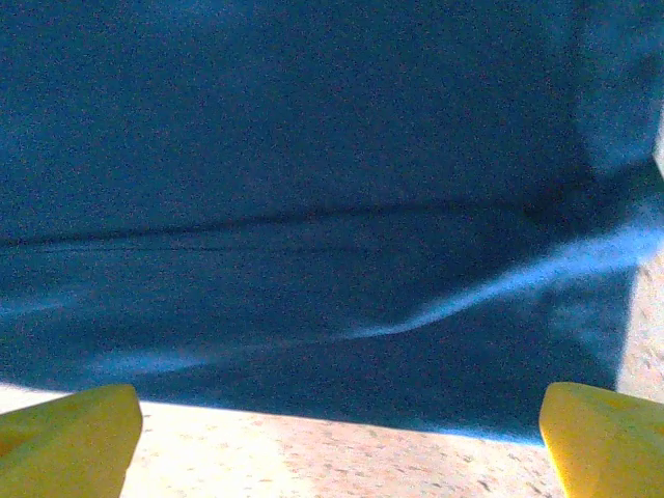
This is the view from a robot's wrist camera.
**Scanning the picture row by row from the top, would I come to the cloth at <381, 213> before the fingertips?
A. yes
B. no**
A. yes

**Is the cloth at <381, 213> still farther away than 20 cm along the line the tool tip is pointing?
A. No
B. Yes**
A. No

